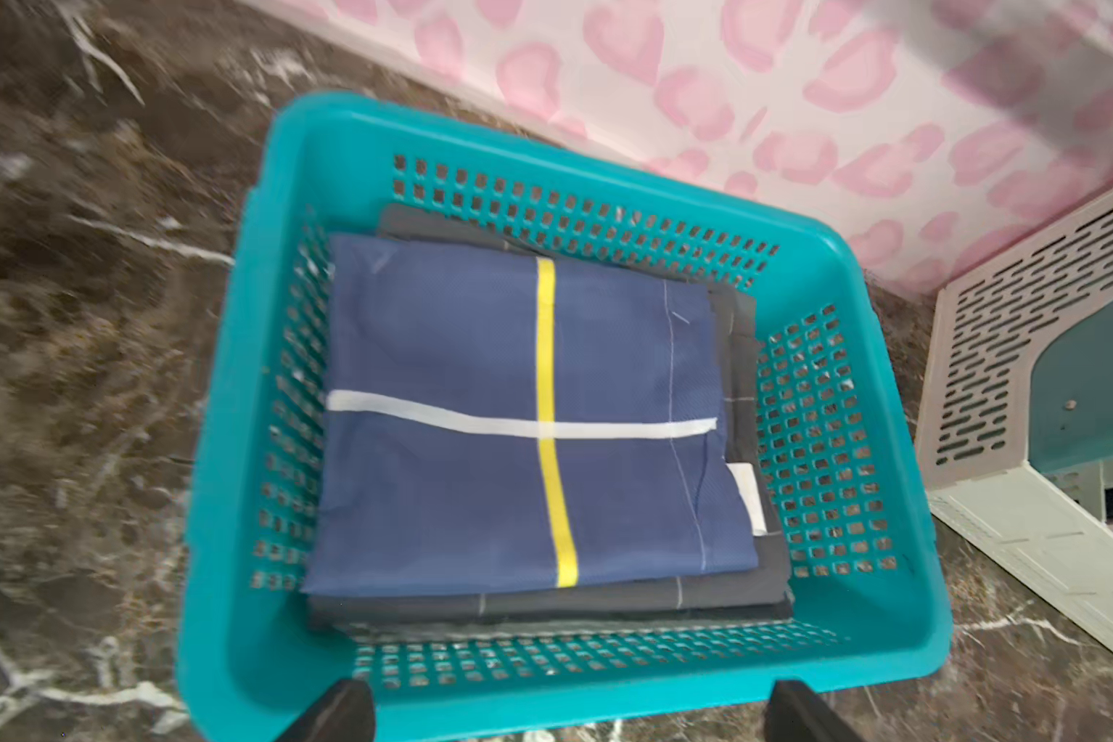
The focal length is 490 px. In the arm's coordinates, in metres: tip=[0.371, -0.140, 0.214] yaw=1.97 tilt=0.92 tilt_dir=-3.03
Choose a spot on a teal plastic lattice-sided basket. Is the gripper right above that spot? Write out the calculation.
Teal plastic lattice-sided basket: at (223, 462)
Going straight down, the gripper lands at: (473, 676)
Gap right in the image: about -0.094 m
Gap up in the image: about 0.066 m
Image right, in the arm's axes = (cos(yaw), sin(yaw)) = (cos(1.97), sin(1.97)) = (-0.389, 0.921)
Image up, in the arm's axes = (-sin(yaw), cos(yaw)) = (-0.921, -0.389)
Move = gap right * image right + gap up * image up = -0.094 * (-0.389, 0.921) + 0.066 * (-0.921, -0.389) = (-0.024, -0.112) m
Goal = tip + move = (0.371, -0.140) + (-0.024, -0.112) = (0.347, -0.252) m
Length of the move = sqrt((-0.024)^2 + (-0.112)^2) = 0.115 m
Lined up (within 0.02 m)? 0.115 >= 0.02, so no
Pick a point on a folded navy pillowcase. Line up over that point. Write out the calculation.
Folded navy pillowcase: at (430, 493)
Going straight down, the gripper lands at: (473, 676)
Gap right in the image: about -0.024 m
Gap up in the image: about 0.067 m
Image right, in the arm's axes = (cos(yaw), sin(yaw)) = (cos(1.97), sin(1.97)) = (-0.389, 0.921)
Image up, in the arm's axes = (-sin(yaw), cos(yaw)) = (-0.921, -0.389)
Move = gap right * image right + gap up * image up = -0.024 * (-0.389, 0.921) + 0.067 * (-0.921, -0.389) = (-0.052, -0.048) m
Goal = tip + move = (0.371, -0.140) + (-0.052, -0.048) = (0.319, -0.188) m
Length of the move = sqrt((-0.052)^2 + (-0.048)^2) = 0.071 m
Lined up to begin with (within 0.02 m)? 0.071 >= 0.02, so no
